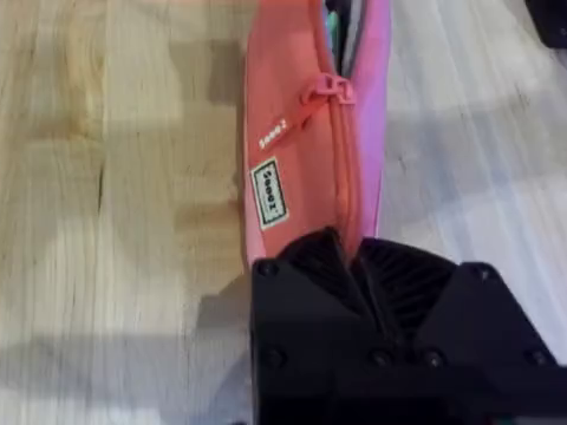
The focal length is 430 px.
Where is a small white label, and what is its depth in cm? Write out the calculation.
Pixel: (271, 193)
Endpoints: (262, 162), (275, 224)
Apparent size = sqrt((275 - 262)^2 + (224 - 162)^2) = 63 px
Actual size: about 3.3 cm
Distance from the camera = focal length * actual size / apparent size = 430 * 3.3 / 63 = 22.5 cm
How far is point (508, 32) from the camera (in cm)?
39.6
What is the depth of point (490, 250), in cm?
30.3
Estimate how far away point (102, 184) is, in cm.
26.8
